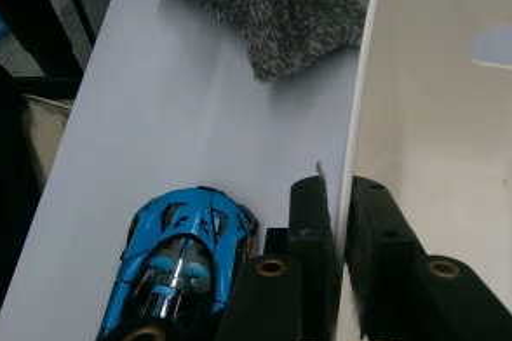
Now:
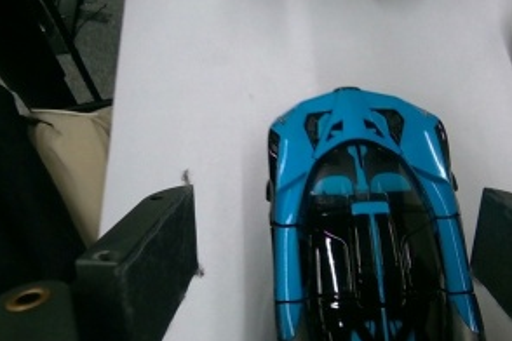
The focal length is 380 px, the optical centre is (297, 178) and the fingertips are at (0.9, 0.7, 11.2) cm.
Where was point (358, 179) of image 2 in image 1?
[178, 264]
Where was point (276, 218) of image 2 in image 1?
[119, 275]
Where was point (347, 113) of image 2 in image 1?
[194, 210]
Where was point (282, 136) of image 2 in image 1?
[141, 220]
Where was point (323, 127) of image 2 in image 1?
[176, 216]
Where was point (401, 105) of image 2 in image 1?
[233, 211]
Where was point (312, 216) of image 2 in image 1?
[140, 280]
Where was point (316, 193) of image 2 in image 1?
[150, 265]
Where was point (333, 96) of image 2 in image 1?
[194, 191]
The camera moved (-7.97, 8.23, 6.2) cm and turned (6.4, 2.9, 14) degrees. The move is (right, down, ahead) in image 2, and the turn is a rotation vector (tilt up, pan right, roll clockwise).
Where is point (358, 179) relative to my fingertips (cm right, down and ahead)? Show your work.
In image 1: (178, 264)
Lens distortion: small
Corrected for the turn = (178, 264) rotated by (-6.4, -2.9, -14) degrees = (183, 342)
Parallax in x = 183 − 358 = -175 px
Pixels from centre = 183 − 297 = -114 px
Depth = (focal length × move right − pixels from centre × move ahead) ÷ parallax = (380 × (-7.97) − (-114) × 6.2) ÷ (-175) = (-3028.6 − (-706.8)) ÷ (-175) = -2321.8 ÷ (-175) = 13.3 cm
Right of the camera = (x − centre x) × depth ÷ focal length = (358 − 297) × 13.3 ÷ 380 = 2.1 cm
Down from the camera = (y − centre y) × depth ÷ focal length = (179 − 178) × 13.3 ÷ 380 = 0.0 cm
Offset = (right, down, depth) − fingertips = (2.1, 0.0, 13.3) − (0.9, 0.7, 11.2) = (1.2, -0.7, 2.1) cm
Is that point where the fingertips would close? no
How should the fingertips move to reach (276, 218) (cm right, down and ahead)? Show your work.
In image 1: (119, 275)
Lens distortion: small
Corrected for the turn = (119, 275) rotated by (-6.4, -2.9, -14) degrees = (123, 371)
Parallax in x = 123 − 276 = -153 px
Pixels from centre = 123 − 297 = -174 px
Depth = (focal length × move right − pixels from centre × move ahead) ÷ parallax = (380 × (-7.97) − (-174) × 6.2) ÷ (-153) = (-3028.6 − (-1078.8)) ÷ (-153) = -1949.8 ÷ (-153) = 12.7 cm
Right of the camera = (x − centre x) × depth ÷ focal length = (276 − 297) × 12.7 ÷ 380 = -0.7 cm
Down from the camera = (y − centre y) × depth ÷ focal length = (218 − 178) × 12.7 ÷ 380 = 1.3 cm
Offset = (right, down, depth) − fingertips = (-0.7, 1.3, 12.7) − (0.9, 0.7, 11.2) = (-1.6, 0.6, 1.5) cm
Is that point where the fingertips would close? maybe
